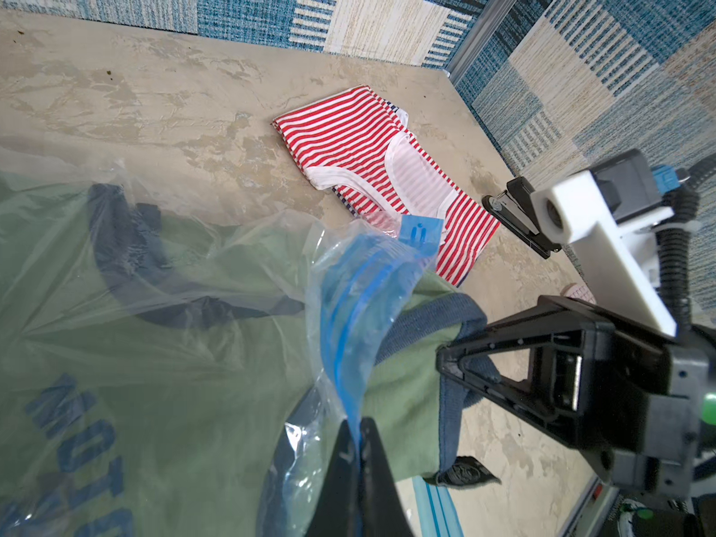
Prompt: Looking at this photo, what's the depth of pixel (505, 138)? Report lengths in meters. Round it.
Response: 0.65 m.

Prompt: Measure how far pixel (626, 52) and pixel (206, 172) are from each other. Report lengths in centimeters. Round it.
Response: 65 cm.

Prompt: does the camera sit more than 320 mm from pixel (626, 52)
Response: Yes.

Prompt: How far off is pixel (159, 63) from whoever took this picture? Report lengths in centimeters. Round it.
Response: 36 cm.

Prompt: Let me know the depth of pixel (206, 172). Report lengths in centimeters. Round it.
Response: 32 cm.

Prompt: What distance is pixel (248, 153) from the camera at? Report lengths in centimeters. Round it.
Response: 36 cm.

